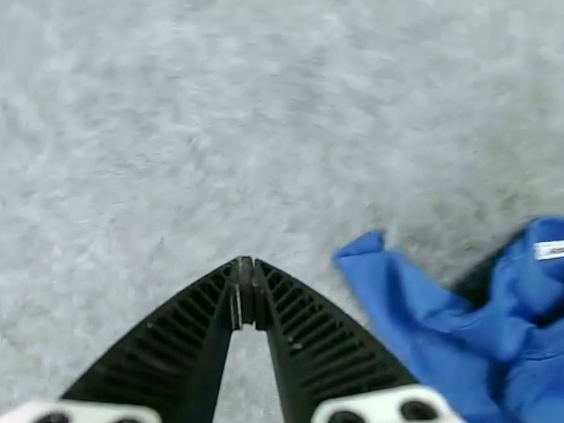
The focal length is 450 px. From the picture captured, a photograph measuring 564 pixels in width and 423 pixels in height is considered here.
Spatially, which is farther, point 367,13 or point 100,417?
point 367,13

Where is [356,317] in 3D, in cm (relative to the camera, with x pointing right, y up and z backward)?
(4.0, -5.7, -24.8)

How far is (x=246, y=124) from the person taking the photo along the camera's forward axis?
214 millimetres

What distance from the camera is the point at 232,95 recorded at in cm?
21.0

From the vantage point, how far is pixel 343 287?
0.792 feet

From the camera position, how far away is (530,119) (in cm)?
21.7

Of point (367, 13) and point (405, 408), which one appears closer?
point (405, 408)

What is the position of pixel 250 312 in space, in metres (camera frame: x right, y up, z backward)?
(-0.009, -0.027, -0.123)

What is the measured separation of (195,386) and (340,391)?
27 millimetres

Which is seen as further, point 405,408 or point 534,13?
point 534,13

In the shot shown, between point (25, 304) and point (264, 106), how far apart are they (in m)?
0.17

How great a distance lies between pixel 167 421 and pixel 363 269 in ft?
0.56

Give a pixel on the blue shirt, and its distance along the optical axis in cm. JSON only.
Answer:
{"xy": [481, 331], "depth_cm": 24.1}

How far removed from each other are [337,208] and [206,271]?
0.08m

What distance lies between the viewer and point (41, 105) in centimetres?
20.9

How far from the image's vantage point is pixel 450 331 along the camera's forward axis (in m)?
0.24

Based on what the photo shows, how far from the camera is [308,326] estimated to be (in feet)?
0.33

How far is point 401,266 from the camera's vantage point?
0.24 metres
